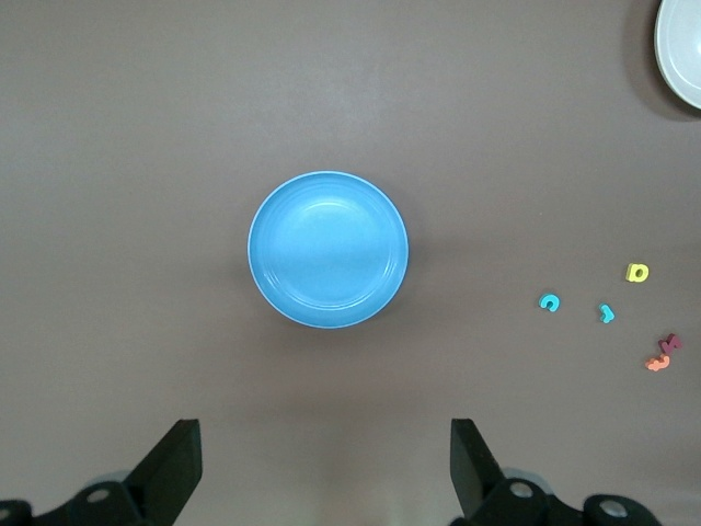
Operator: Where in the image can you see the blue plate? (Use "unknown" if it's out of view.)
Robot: (328, 249)
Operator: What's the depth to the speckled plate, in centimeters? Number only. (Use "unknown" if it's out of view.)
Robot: unknown
